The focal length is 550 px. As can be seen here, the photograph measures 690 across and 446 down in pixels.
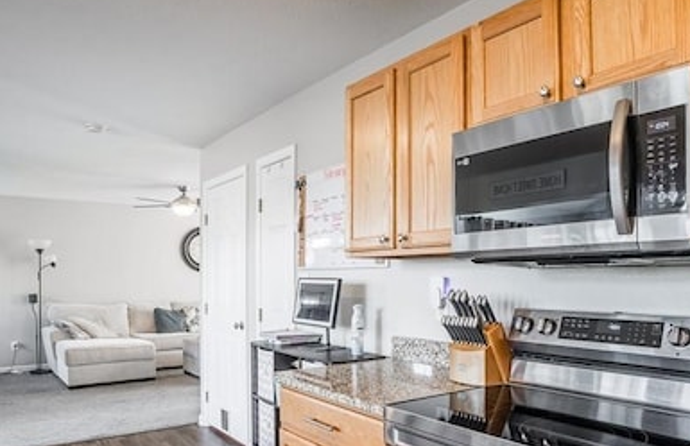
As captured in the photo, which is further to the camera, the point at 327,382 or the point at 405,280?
the point at 405,280

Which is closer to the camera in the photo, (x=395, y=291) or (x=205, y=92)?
(x=395, y=291)

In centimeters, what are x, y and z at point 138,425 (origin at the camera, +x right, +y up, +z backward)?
(-175, -174, -474)

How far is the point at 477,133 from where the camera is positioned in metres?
1.77

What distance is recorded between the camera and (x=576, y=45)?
155 cm

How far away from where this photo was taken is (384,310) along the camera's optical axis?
2.76 m

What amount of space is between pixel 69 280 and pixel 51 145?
375 centimetres

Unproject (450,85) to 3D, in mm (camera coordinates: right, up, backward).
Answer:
(379, 482, -1969)

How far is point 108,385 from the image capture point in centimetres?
652

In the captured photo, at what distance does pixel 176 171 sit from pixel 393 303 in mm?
4001

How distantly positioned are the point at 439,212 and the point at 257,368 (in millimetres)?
1634

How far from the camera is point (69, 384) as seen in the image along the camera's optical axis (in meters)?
6.37

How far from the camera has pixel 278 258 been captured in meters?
3.68

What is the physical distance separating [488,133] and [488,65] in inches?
10.1

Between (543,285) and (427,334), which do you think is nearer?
(543,285)

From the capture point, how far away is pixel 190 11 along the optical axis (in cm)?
253

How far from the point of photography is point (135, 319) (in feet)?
26.8

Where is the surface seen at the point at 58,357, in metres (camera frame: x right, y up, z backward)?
(-3.40, -1.63, -6.81)

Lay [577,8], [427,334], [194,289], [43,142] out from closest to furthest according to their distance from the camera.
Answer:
[577,8] < [427,334] < [43,142] < [194,289]

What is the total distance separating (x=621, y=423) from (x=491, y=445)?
406 mm

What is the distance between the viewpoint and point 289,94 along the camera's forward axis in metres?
3.60

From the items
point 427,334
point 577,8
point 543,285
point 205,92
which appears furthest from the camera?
point 205,92

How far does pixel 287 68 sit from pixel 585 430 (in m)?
2.47
